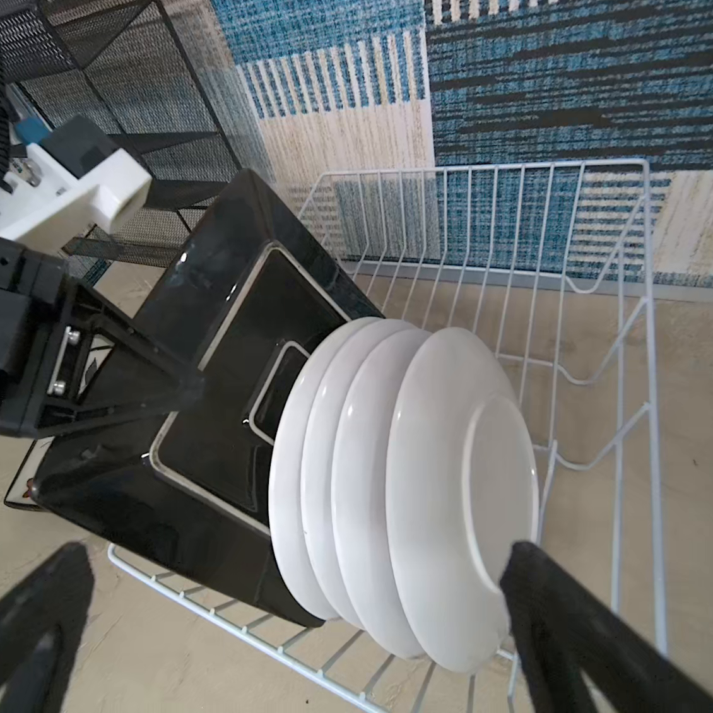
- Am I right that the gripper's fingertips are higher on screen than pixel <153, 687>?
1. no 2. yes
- 2.
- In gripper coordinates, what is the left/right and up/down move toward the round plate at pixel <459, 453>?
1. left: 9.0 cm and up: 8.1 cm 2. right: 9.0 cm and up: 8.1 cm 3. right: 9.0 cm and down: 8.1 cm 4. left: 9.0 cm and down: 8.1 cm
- 3.
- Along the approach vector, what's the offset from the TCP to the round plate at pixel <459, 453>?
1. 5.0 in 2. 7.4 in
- 1.
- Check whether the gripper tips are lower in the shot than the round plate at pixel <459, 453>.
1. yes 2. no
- 1.
